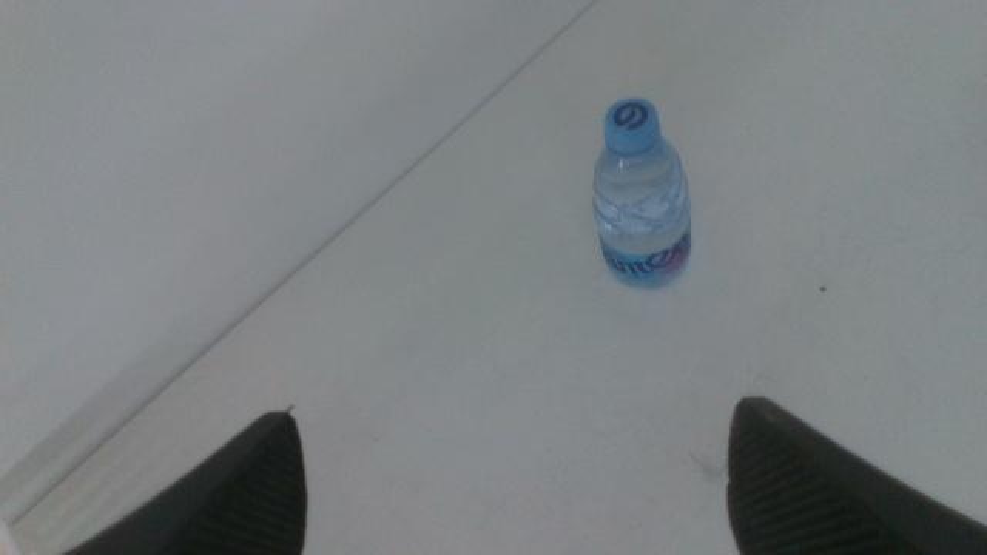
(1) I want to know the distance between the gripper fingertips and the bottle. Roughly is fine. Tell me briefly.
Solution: Around 323 millimetres to the bottle.
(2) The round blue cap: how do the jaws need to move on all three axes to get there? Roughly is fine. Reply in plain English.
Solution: About 77 millimetres to the right, 1 millimetre up and 303 millimetres forward.
